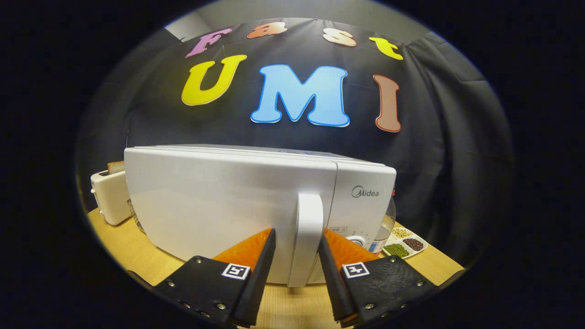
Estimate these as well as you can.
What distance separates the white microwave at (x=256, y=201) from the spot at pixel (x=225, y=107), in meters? 0.511 m
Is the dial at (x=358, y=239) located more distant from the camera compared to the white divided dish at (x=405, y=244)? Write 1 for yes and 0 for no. 0
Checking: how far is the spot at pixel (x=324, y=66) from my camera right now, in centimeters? 44.5 cm
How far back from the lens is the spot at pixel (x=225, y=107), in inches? 18.6 in
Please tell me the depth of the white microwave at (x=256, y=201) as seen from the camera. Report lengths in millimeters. 132 mm
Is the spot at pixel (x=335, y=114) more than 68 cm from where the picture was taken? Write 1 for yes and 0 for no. 0
